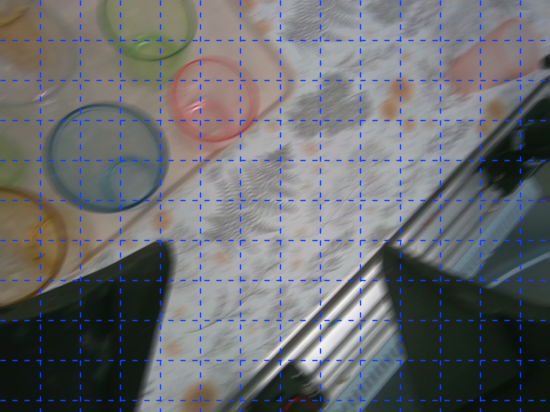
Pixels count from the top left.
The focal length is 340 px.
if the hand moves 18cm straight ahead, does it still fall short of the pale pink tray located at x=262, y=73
Yes.
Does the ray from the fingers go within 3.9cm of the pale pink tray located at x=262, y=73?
No.
